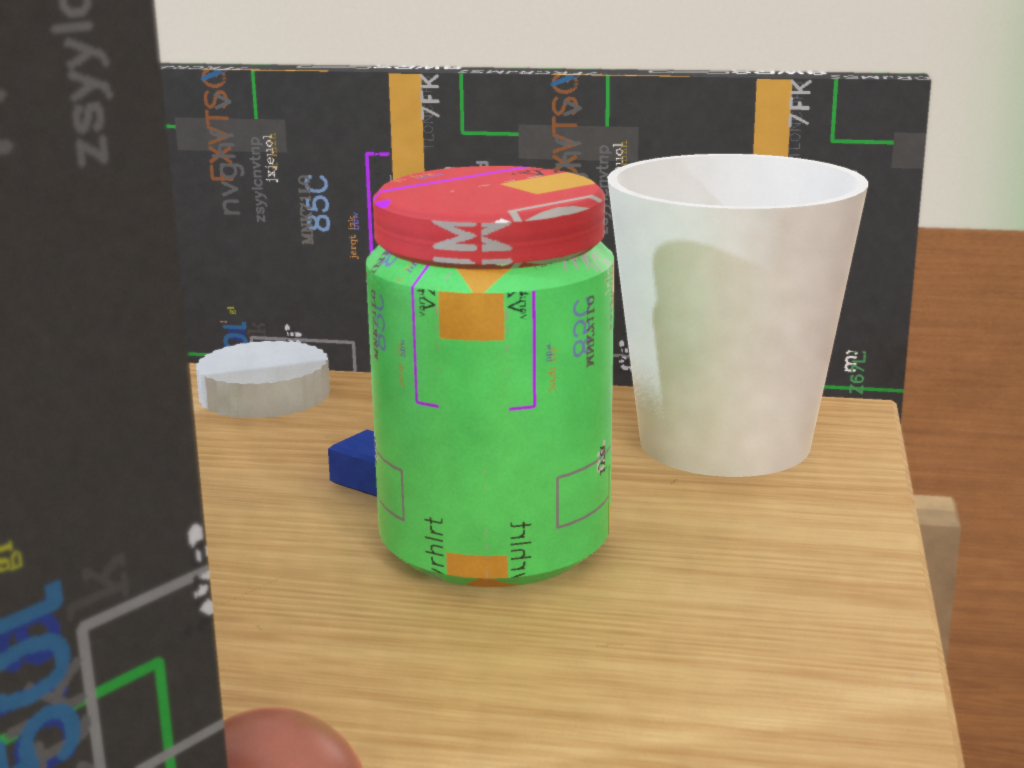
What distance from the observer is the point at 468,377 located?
0.378 metres

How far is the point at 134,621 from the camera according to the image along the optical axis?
8.74 inches

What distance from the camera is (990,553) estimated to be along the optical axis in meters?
2.419

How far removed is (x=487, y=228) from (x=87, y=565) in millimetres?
177

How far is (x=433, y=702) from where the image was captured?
0.351 m

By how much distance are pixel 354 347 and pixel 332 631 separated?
29.2 cm

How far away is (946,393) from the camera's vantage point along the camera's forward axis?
3.138 m

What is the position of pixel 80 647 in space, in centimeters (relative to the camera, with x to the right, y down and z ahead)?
(-6.5, 4.0, 21.5)

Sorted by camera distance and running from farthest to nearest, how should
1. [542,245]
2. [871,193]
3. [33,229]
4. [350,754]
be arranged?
[871,193] → [542,245] → [350,754] → [33,229]

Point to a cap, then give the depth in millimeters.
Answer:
[263, 379], 531 millimeters

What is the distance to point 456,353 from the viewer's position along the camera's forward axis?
376 mm

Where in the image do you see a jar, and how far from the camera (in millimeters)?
(491, 372), 377 millimeters

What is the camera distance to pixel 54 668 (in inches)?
8.36

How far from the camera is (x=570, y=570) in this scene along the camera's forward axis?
0.415 m

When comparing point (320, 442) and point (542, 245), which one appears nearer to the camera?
point (542, 245)

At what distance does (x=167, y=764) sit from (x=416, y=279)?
171mm

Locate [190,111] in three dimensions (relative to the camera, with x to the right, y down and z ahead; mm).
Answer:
(-144, -122, 637)

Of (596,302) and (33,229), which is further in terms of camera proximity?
(596,302)

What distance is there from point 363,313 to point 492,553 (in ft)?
0.917
